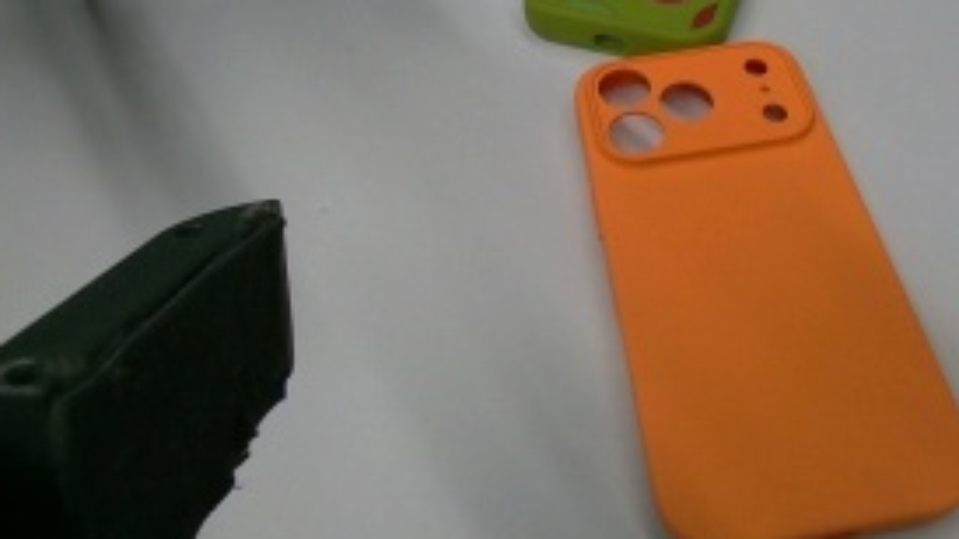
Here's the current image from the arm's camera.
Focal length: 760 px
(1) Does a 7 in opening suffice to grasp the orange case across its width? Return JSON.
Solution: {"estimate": true}
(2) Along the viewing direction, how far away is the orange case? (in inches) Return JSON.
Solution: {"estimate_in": 7}
